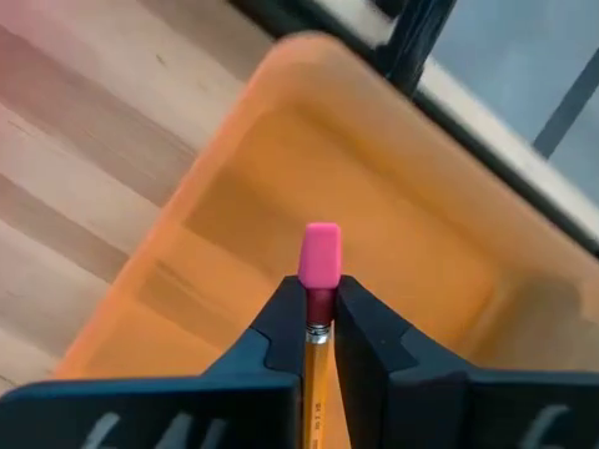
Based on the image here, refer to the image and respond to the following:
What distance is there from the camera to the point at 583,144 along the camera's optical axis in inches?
48.72

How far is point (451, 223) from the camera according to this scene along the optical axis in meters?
0.218

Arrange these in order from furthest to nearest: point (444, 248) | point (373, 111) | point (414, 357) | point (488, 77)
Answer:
point (488, 77) > point (444, 248) > point (373, 111) > point (414, 357)

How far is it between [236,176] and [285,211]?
0.030 metres

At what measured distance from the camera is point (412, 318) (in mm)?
227

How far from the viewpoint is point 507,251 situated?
0.689 feet

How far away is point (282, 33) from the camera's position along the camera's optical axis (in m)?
0.185

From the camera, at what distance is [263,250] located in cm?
20.4

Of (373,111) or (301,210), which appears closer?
(373,111)

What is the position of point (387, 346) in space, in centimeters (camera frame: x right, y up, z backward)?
(1.5, -2.1, -6.9)

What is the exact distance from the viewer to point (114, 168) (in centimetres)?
18.5

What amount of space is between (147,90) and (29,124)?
54 mm

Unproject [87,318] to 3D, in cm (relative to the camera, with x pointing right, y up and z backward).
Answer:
(-10.2, -4.5, -19.0)

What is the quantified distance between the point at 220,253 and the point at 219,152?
49mm

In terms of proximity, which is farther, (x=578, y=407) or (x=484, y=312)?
(x=484, y=312)

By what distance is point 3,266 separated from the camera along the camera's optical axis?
0.179 meters

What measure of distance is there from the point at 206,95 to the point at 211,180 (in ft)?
0.131

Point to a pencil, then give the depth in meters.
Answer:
(318, 311), 0.094 meters
